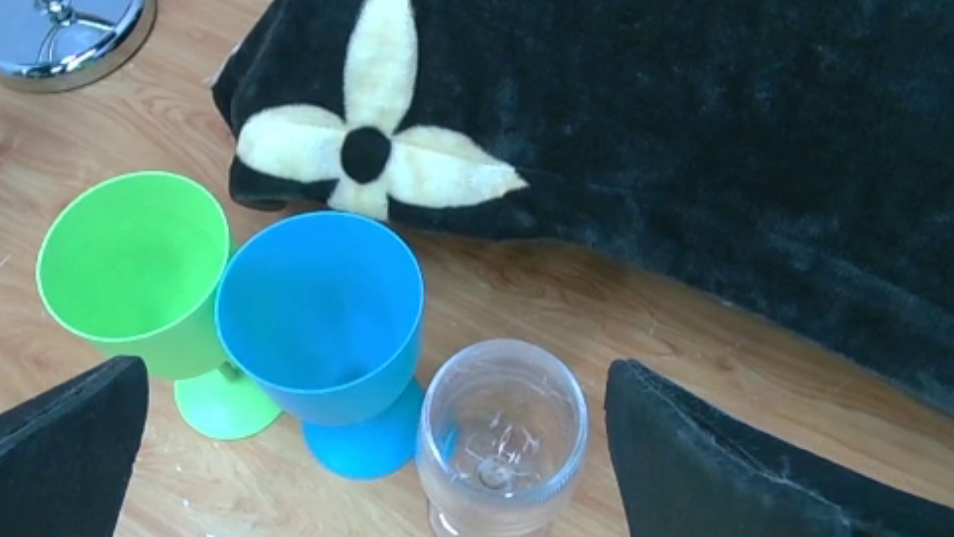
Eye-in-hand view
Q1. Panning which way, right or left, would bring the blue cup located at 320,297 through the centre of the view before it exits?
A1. left

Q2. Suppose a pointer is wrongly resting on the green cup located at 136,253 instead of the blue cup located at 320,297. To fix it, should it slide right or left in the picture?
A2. right

